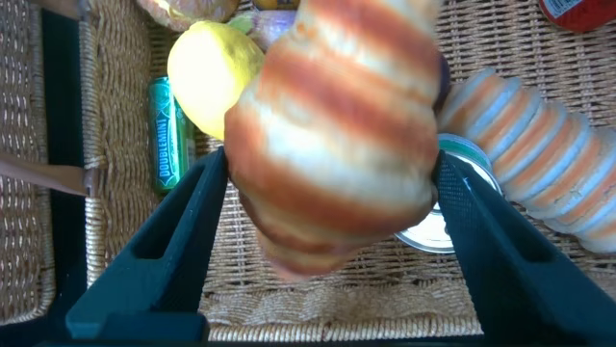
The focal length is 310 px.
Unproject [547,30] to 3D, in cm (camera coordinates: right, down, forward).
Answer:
(17.1, -10.3, 21.9)

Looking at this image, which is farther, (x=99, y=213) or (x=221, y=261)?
(x=221, y=261)

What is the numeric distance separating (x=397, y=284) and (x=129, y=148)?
0.21 m

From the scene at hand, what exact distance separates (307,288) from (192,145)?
13.5 cm

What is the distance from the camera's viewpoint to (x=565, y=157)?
0.17 m

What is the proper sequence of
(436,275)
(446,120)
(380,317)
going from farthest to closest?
(436,275)
(446,120)
(380,317)

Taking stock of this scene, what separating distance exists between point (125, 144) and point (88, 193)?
41 millimetres

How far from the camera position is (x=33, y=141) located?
24.5 centimetres

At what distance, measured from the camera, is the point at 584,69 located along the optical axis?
8.49 inches

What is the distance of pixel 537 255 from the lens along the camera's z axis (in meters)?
0.08

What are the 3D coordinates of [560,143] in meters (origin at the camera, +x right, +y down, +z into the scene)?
(0.145, -0.019, 0.176)

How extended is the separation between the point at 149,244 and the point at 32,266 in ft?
0.76

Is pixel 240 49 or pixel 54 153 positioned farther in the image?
pixel 54 153

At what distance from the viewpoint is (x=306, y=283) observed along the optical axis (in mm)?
229

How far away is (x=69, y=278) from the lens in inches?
9.86

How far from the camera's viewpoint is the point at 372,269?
0.740ft

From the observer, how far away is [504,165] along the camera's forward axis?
185mm

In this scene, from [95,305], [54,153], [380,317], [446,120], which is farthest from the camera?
[54,153]

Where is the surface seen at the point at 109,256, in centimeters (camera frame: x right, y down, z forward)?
(-11.8, 4.8, 18.6)

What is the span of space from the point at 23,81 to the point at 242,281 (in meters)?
0.23

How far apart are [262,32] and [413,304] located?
0.20 metres

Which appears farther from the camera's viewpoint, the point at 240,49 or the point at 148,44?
the point at 148,44

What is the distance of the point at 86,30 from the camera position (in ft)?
0.61
